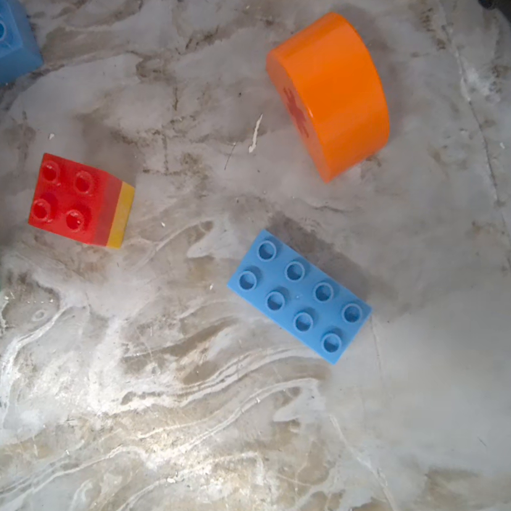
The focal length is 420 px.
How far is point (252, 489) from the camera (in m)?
0.228
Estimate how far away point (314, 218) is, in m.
0.215
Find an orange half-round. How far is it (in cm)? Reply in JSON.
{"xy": [330, 93], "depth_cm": 17.5}
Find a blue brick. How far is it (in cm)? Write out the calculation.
Location: (299, 294)
Opposite edges: (244, 256), (354, 337)
Size in the image = sqrt((354 - 244)**2 + (337 - 256)**2) = 137 px
True size ~ 6.4 cm
Depth = focal length * true size / size in the image = 420 * 6.4 / 137 = 19.6 cm
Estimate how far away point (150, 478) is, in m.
0.234
